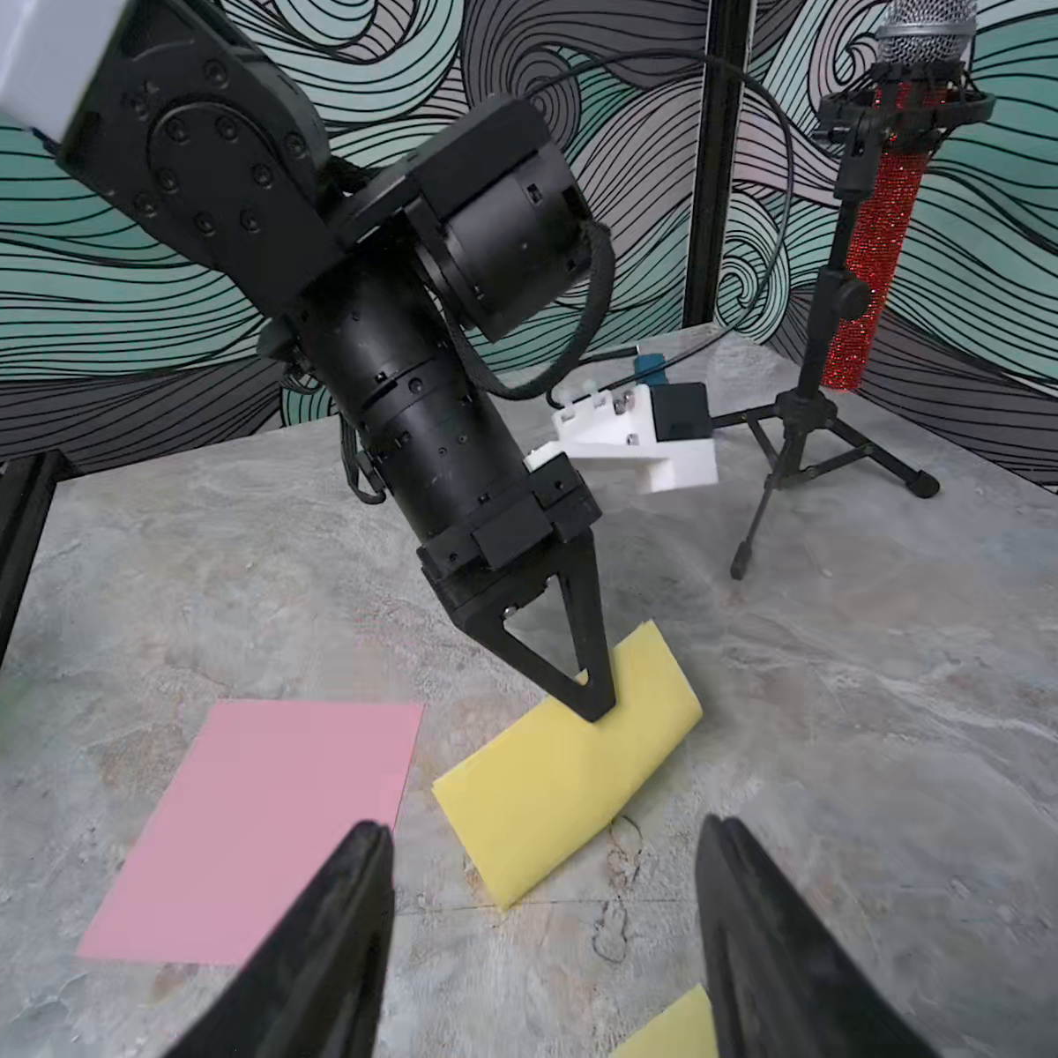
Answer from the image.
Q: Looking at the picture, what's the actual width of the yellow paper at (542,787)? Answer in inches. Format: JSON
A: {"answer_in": 2}
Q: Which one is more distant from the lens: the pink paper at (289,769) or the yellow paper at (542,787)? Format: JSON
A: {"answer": "pink paper"}
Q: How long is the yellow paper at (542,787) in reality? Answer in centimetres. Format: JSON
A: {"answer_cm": 12}
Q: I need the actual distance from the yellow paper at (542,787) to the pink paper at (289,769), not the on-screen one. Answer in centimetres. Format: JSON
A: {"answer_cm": 14}
